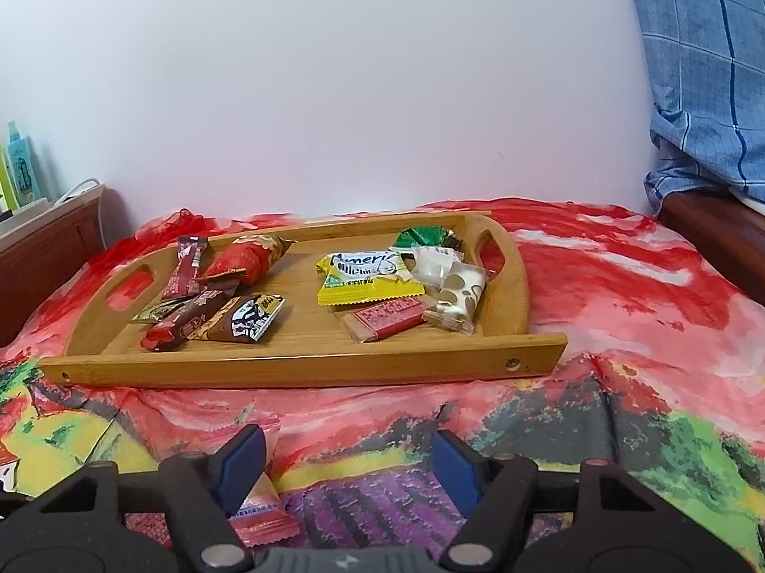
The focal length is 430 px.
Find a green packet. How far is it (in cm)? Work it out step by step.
Location: (418, 235)
Edge pixels: (397, 235), (457, 238)
Span in the image = sqrt((457 - 397)^2 + (238 - 235)^2) = 60 px
Physical span: about 5.3 cm
Distance = focal length * physical span / span in the image = 430 * 5.3 / 60 = 38.0 cm
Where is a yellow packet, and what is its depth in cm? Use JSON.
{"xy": [354, 276], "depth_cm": 32.2}
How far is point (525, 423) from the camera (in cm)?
20.3
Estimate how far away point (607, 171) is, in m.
0.539
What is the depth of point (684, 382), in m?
0.203
